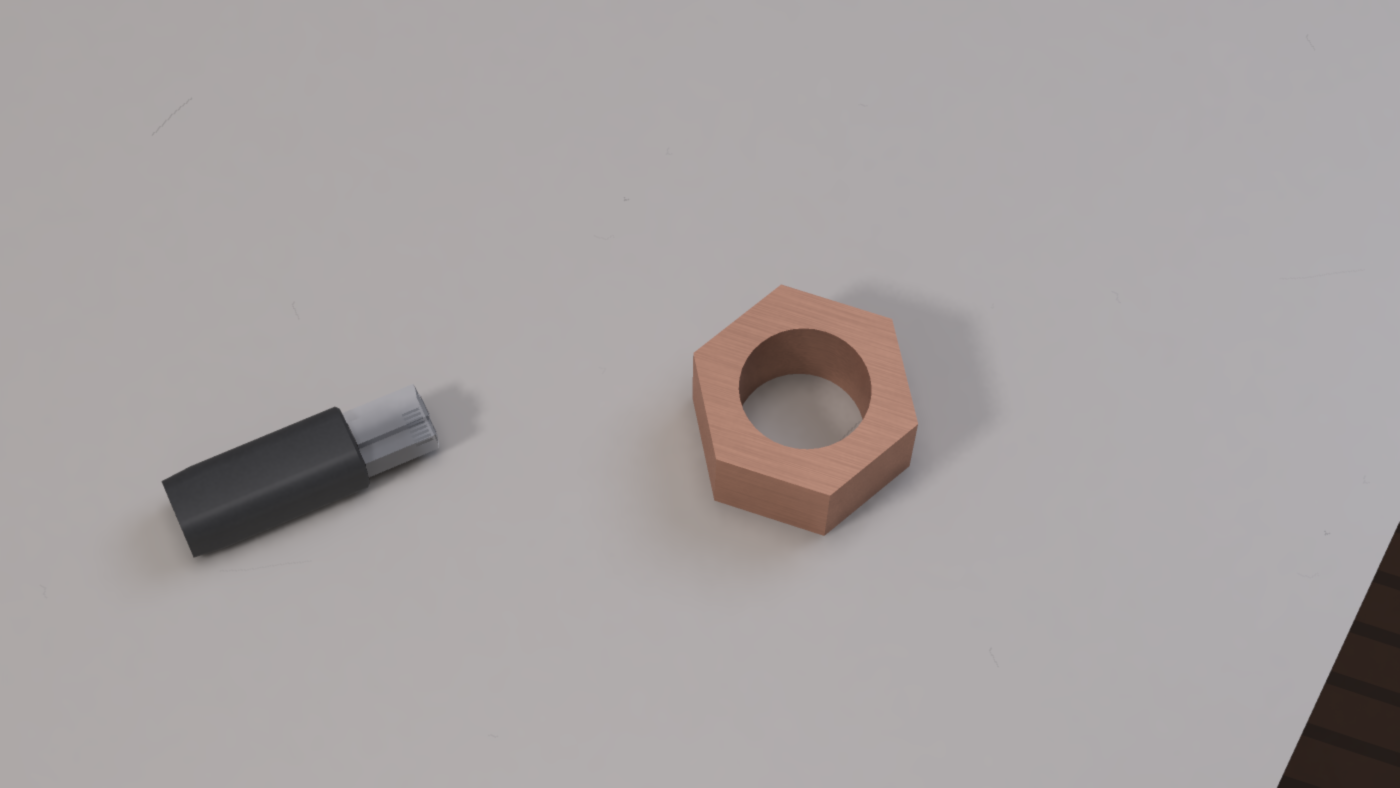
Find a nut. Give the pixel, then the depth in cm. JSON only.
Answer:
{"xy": [826, 353], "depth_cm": 54.5}

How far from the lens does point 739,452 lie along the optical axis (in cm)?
52.6

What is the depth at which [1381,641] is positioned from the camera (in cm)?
145.4

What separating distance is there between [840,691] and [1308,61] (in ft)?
0.557

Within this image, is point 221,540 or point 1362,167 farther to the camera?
point 1362,167

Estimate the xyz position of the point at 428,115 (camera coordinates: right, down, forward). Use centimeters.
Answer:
(-5.5, -5.7, 57.9)

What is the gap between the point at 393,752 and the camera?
1.714 feet

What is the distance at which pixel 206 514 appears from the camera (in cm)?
52.7

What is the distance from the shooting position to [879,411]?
0.530 meters

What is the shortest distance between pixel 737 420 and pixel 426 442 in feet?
0.197

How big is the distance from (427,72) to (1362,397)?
19.9 cm

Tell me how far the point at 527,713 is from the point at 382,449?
0.057 meters

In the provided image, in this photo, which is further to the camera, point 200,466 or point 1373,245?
point 1373,245

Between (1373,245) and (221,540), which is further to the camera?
(1373,245)

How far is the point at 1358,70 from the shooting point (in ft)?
1.923

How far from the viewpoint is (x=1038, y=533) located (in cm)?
54.2

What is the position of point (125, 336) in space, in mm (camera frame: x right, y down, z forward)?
(-113, -11, 557)

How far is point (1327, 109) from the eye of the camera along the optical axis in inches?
22.91
